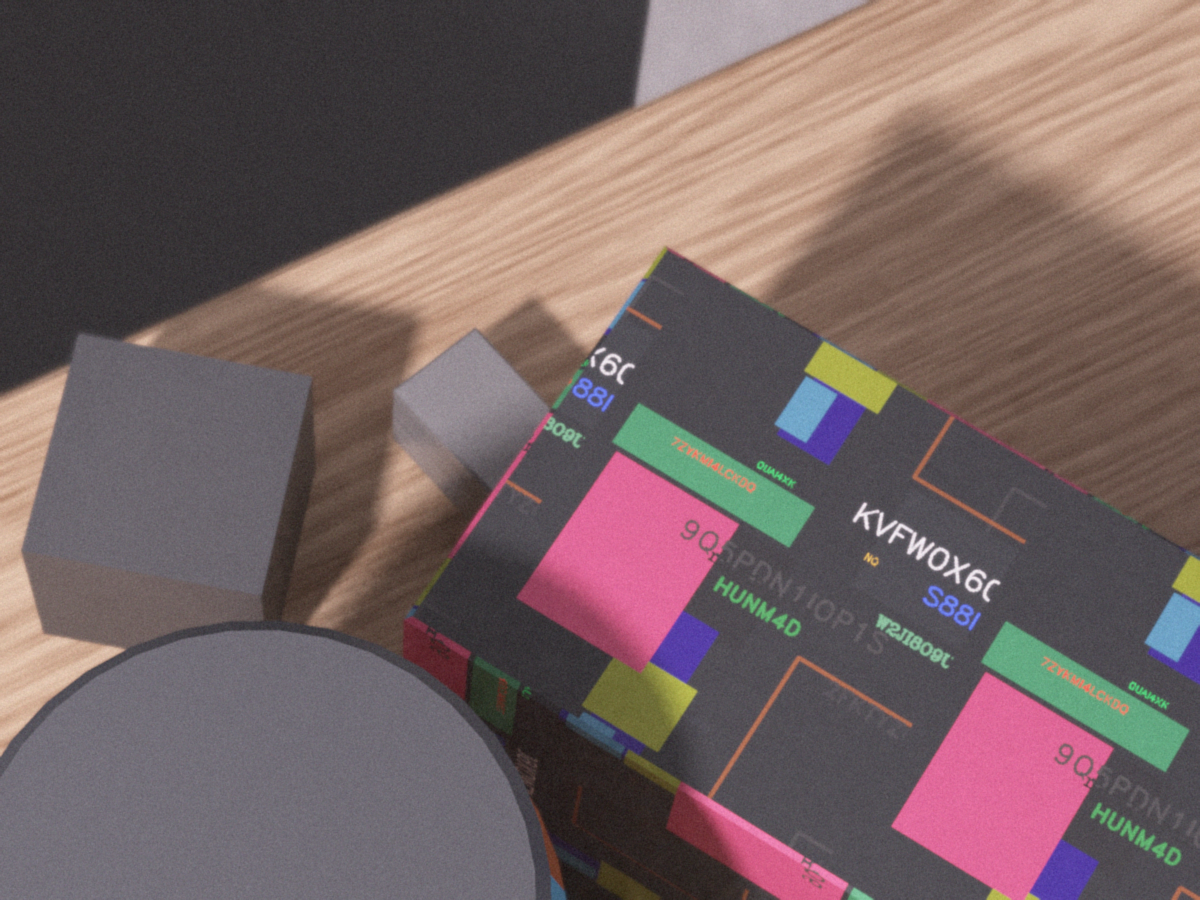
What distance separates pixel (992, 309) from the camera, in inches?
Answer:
22.1
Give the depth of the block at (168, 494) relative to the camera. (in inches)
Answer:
19.6
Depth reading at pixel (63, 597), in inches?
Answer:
20.0
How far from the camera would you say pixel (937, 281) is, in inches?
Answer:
22.1
